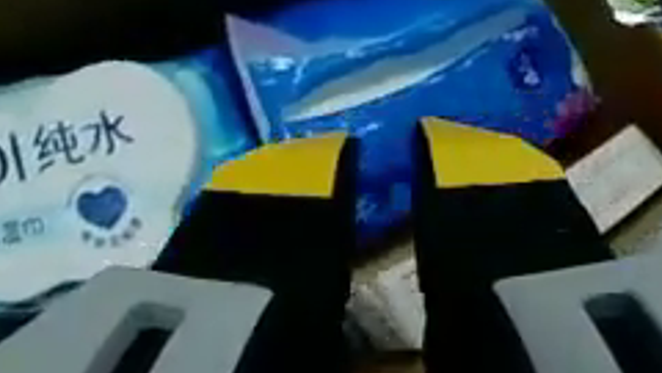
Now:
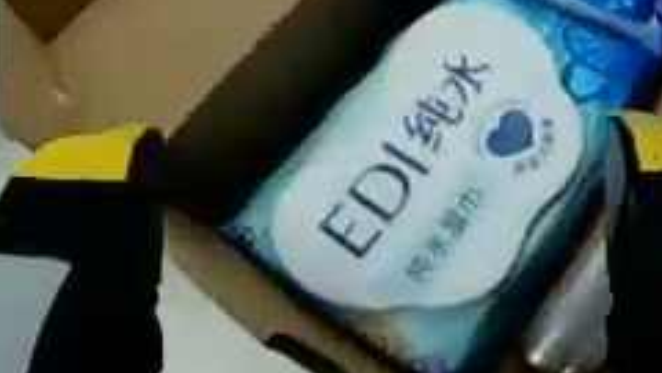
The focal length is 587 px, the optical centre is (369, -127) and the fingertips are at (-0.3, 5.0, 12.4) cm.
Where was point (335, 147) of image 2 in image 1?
out of view
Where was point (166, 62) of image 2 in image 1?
out of view
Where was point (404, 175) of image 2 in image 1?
[7, 168]
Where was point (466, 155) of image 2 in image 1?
[58, 192]
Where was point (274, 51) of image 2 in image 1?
out of view
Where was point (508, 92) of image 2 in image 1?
[128, 173]
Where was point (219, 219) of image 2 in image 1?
out of view
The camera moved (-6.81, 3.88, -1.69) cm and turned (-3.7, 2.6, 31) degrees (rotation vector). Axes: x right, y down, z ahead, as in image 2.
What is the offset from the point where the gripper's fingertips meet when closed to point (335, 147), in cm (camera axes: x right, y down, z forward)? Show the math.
In image 1: out of view, so can't triangulate
Depth ≈ 17.2 cm
Right of the camera ≈ -1.1 cm
Down from the camera ≈ 8.7 cm
From the fingertips = (right, down, depth) - fingertips = (-1.1, 8.7, 17.2) - (-0.3, 5.0, 12.4) = (-0.8, 3.7, 4.8) cm
Is that point where the fingertips would close? no
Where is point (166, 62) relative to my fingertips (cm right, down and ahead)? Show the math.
In image 1: out of view, so can't triangulate
Depth ≈ 18.5 cm
Right of the camera ≈ -6.9 cm
Down from the camera ≈ 6.5 cm
From the fingertips = (right, down, depth) - fingertips = (-6.9, 6.5, 18.5) - (-0.3, 5.0, 12.4) = (-6.6, 1.5, 6.1) cm
Is that point where the fingertips would close? no
